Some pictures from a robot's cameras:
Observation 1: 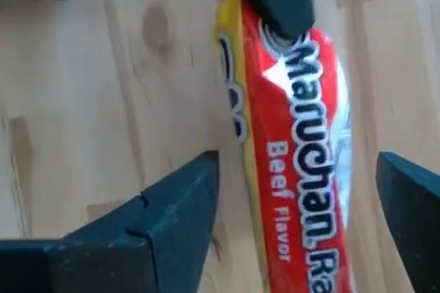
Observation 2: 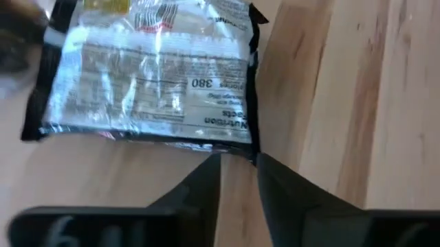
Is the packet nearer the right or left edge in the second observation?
left
